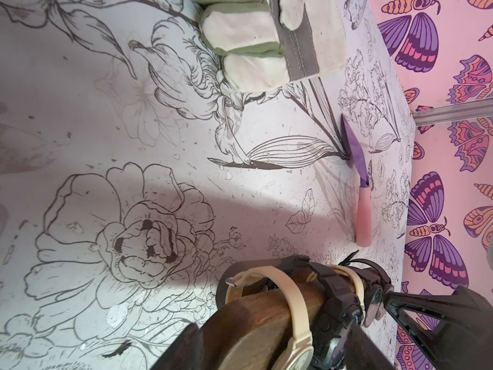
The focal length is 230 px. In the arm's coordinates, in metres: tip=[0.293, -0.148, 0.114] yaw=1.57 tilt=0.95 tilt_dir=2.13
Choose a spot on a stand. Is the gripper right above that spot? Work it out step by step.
Stand: at (252, 344)
Where the gripper would land: (238, 319)
Error right in the picture ~ 0.005 m
Error up in the picture ~ -0.011 m
Picture right, in the arm's axes = (cos(yaw), sin(yaw)) = (cos(1.57), sin(1.57)) = (0.001, 1.000)
Picture up, in the arm's axes = (-sin(yaw), cos(yaw)) = (-1.000, 0.001)
Move = error right * picture right + error up * picture up = 0.005 * (0.001, 1.000) + (-0.011) * (-1.000, 0.001) = (0.011, 0.005) m
New position = tip + move = (0.293, -0.148) + (0.011, 0.005) = (0.304, -0.143) m
Length of the move = sqrt(0.011**2 + 0.005**2) = 0.012 m
Lined up (within 0.02 m)? 0.012 < 0.02, so yes
